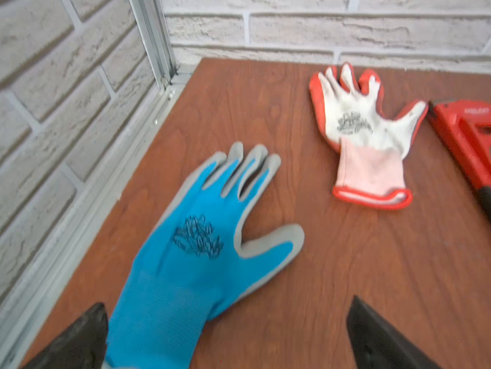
If a rail moved the gripper sideways until it reached the red-and-white glove located at (x=370, y=140), would it carry the gripper right or left in the camera image? -> right
Were the red-and-white glove located at (x=370, y=140) exchanged with an item placed at the very middle of the picture, in which direction, right or left, would the item be carried? -> right
